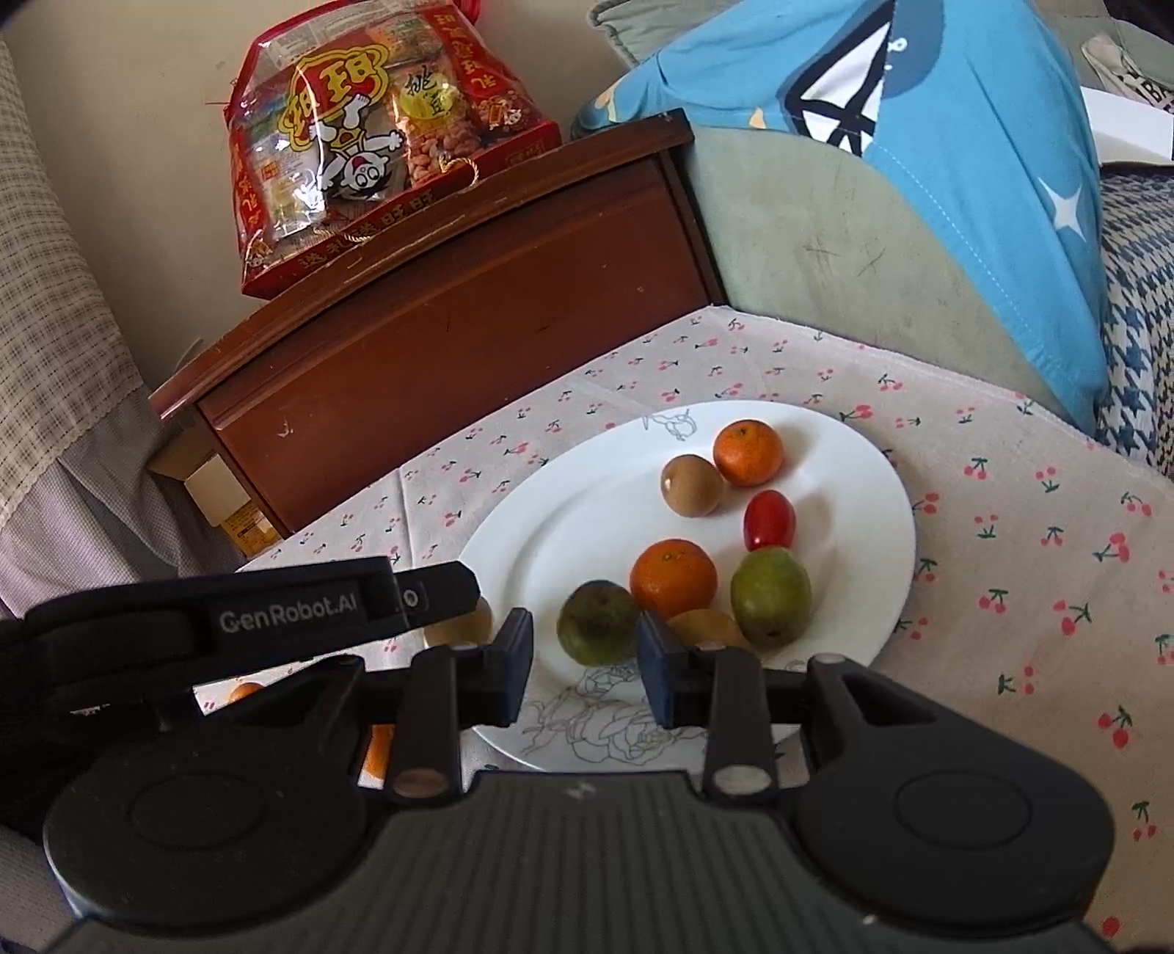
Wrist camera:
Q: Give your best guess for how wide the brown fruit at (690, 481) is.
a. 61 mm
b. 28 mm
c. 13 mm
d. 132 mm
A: b. 28 mm
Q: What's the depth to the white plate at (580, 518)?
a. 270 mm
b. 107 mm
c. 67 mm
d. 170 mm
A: a. 270 mm
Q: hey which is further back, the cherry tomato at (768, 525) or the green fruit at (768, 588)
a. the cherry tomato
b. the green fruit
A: a. the cherry tomato
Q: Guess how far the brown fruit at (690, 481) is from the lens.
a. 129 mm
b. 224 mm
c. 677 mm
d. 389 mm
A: b. 224 mm
